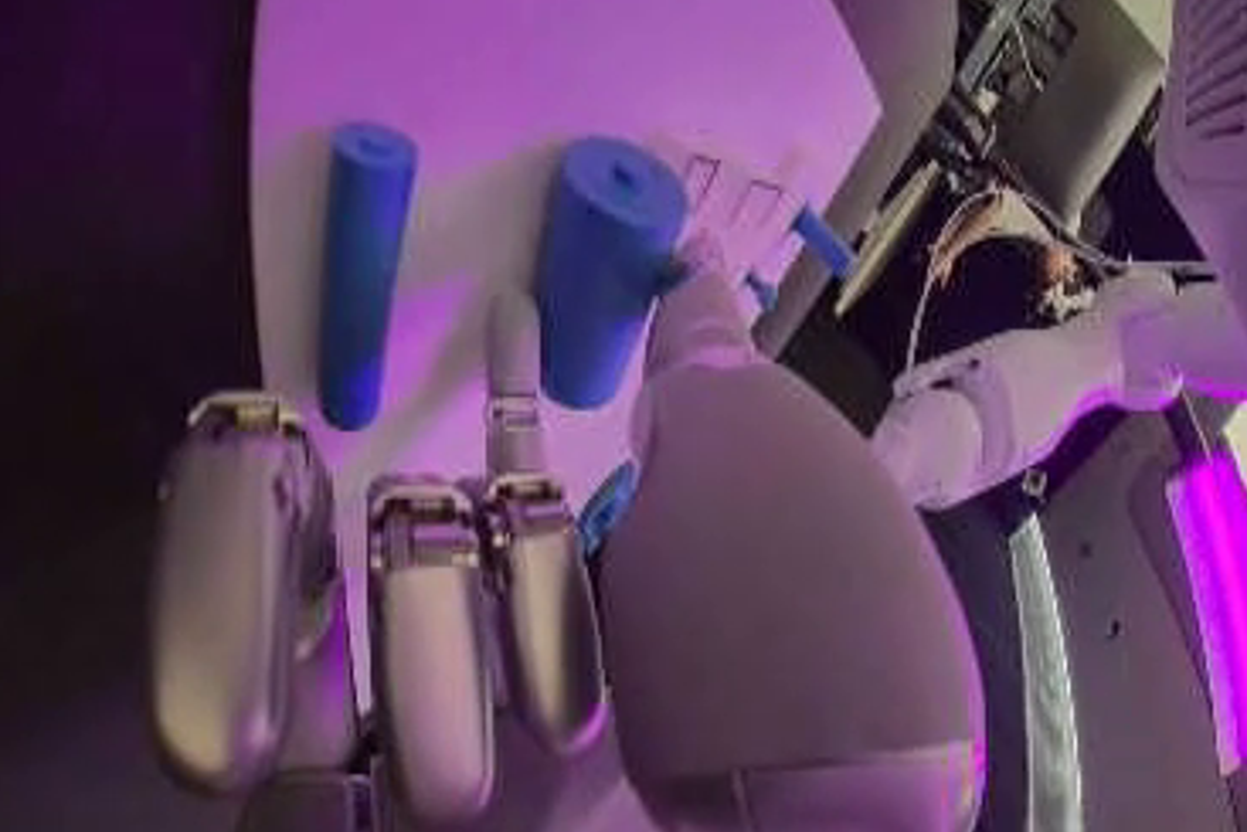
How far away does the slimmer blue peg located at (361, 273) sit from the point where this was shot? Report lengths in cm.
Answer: It's about 6.9 centimetres away.
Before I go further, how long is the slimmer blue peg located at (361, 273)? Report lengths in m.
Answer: Roughly 0.049 metres.
